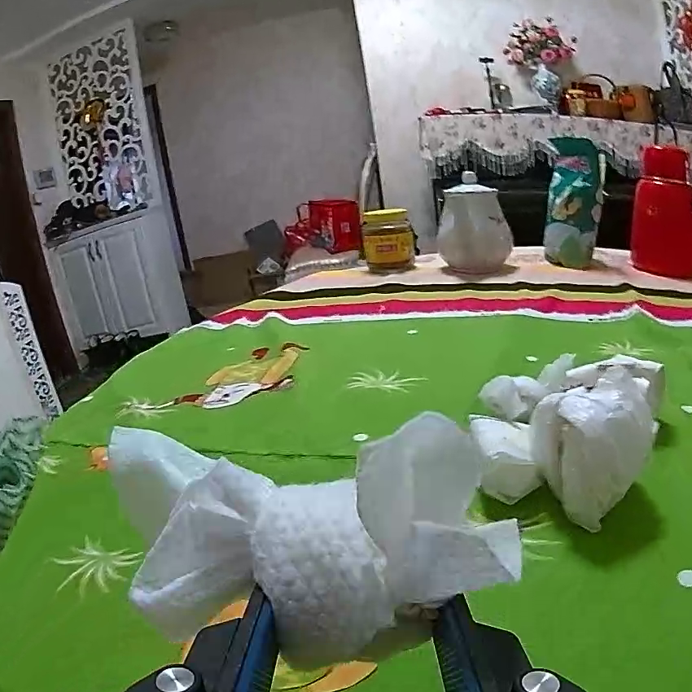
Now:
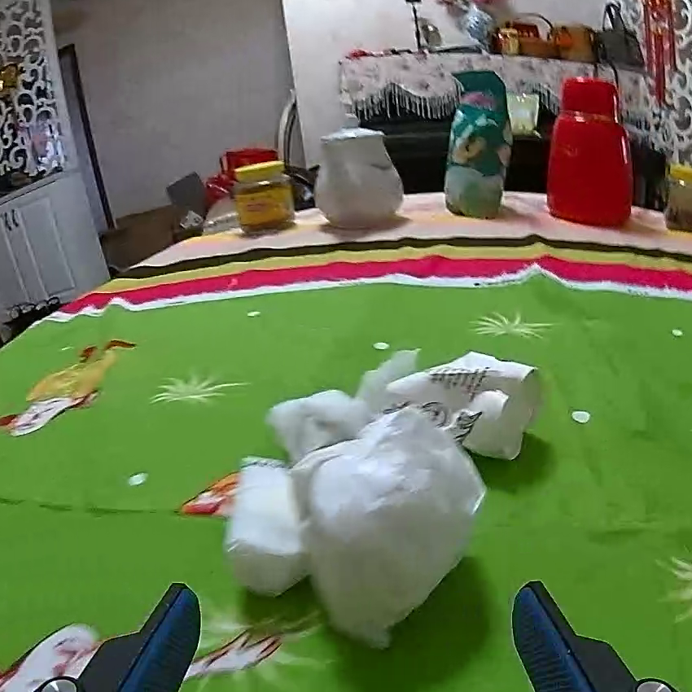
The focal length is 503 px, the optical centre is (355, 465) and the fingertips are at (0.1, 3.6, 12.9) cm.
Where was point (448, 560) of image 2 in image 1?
[631, 480]
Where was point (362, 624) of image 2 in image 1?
[588, 514]
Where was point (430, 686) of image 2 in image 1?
[630, 554]
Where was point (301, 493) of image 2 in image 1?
[542, 422]
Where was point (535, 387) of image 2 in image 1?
[660, 383]
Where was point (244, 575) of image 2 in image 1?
[491, 487]
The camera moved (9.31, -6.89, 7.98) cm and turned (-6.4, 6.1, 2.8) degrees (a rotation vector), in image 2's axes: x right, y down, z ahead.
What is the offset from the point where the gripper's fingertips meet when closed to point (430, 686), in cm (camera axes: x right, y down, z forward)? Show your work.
Same point in image 1: (630, 554)
Lens distortion: large, but it has little effect on this depth
Corrected for the turn = (630, 554) rotated by (6.4, -6.1, -2.8) degrees = (564, 483)
Shift in y = 483 − 686 = -203 px
Pixels from centre = 483 − 465 = 18 px
Depth = (focal length × move down − pixels from centre × move ahead) ÷ shift = (503 × (-6.89) − 18 × 7.98) ÷ (-203) = (-3465.67 − 143.64) ÷ (-203) = -3609.31 ÷ (-203) = 17.8 cm
Right of the camera ≈ 2.8 cm
Down from the camera ≈ 8.5 cm
Offset = (right, down, depth) − fingertips = (2.8, 8.5, 17.8) − (0.1, 3.6, 12.9) = (2.7, 4.9, 4.9) cm
Is that point where the fingertips would close? no
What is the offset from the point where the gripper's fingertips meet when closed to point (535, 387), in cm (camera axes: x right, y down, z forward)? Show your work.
Same point in image 1: (660, 383)
Lens distortion: too large to triangulate
Estimated depth ≈ 24.6 cm
Right of the camera ≈ 9.3 cm
Down from the camera ≈ -4.0 cm
Offset = (right, down, depth) − fingertips = (9.3, -4.0, 24.6) − (0.1, 3.6, 12.9) = (9.2, -7.6, 11.7) cm
Is that point where the fingertips would close? no
